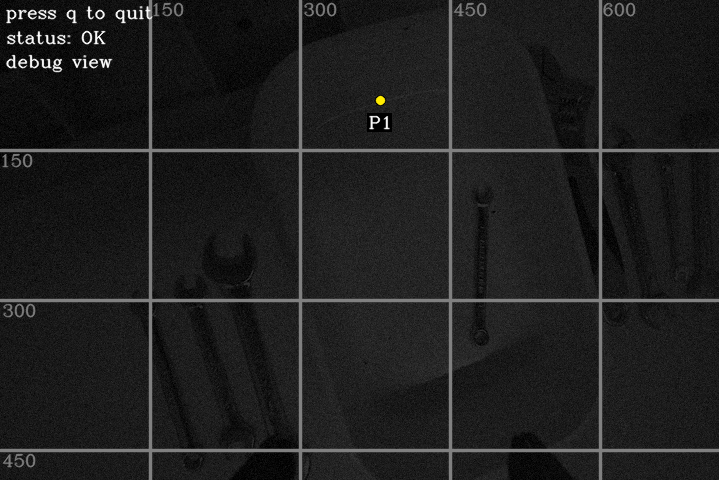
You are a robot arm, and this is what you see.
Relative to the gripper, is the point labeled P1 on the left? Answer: Yes.
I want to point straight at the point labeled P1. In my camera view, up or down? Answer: up
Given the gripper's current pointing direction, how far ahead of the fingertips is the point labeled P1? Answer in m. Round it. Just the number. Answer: 0.21
